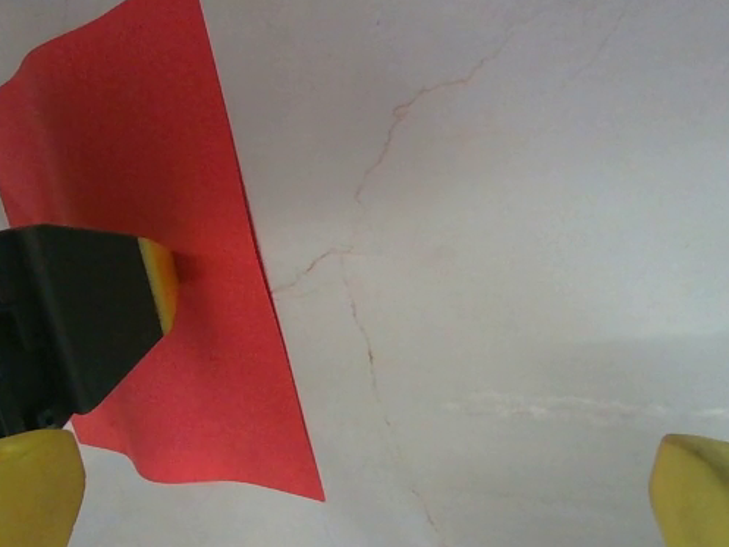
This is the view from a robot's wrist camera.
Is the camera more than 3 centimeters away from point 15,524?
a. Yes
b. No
a.
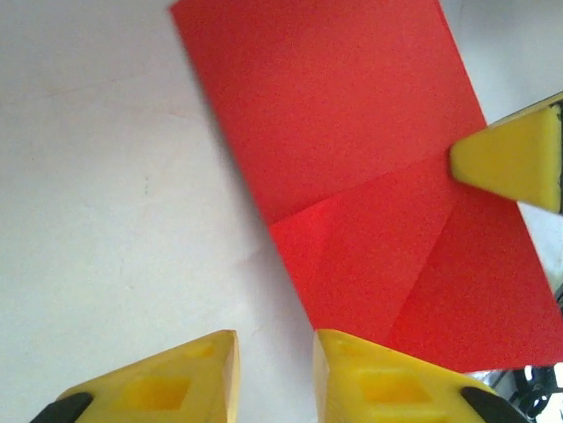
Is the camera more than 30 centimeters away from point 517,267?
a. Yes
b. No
b.
